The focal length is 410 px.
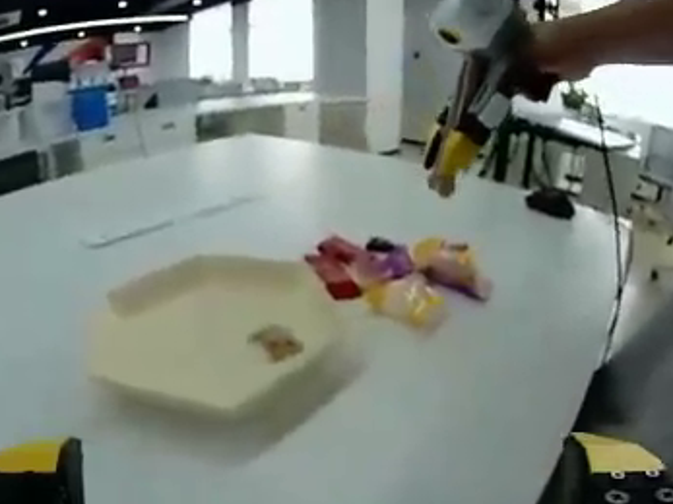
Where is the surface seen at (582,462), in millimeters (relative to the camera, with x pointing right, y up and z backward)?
(67, -56, -85)

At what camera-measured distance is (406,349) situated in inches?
13.02

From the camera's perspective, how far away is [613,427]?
23.1 centimetres

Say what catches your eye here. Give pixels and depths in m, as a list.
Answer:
- cream hexagonal tray (192, 357): 0.303 m

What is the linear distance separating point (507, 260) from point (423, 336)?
212 mm

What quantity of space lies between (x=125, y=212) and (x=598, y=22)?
2.375 ft

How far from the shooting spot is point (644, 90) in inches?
118.91

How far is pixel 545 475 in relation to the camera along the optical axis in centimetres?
20.5

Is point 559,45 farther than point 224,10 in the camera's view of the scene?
No

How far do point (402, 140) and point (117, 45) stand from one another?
3.95m

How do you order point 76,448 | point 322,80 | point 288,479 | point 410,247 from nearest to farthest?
point 76,448 < point 288,479 < point 410,247 < point 322,80

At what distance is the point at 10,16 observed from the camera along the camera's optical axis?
3.76 metres

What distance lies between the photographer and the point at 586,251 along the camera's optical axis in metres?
0.53

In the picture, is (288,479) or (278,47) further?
(278,47)

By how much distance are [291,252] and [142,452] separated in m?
0.32

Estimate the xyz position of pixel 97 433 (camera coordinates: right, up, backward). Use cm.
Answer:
(-16.4, -12.4, -22.7)

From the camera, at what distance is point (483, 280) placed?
0.43 m

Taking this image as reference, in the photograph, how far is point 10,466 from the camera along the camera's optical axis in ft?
0.22
